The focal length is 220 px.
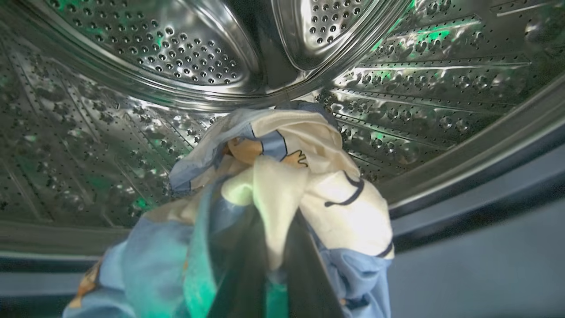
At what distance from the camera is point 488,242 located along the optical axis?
0.113 m

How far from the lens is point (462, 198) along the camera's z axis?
0.130 metres

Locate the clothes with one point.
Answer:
[282, 176]

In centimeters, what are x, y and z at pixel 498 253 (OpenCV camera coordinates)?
(11.6, 5.3, 10.7)

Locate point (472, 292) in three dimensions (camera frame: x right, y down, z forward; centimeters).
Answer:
(10.6, 7.7, 11.2)

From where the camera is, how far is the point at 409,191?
156 mm

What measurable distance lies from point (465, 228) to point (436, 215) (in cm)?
1.7

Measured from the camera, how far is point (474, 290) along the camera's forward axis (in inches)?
4.38

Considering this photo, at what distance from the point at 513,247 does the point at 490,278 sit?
20 mm

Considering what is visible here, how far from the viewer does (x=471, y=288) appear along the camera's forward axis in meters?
0.112

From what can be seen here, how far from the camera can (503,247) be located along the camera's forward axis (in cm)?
10.6

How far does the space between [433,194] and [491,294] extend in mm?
60

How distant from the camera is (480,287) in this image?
0.359ft

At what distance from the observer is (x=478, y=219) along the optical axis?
0.394ft
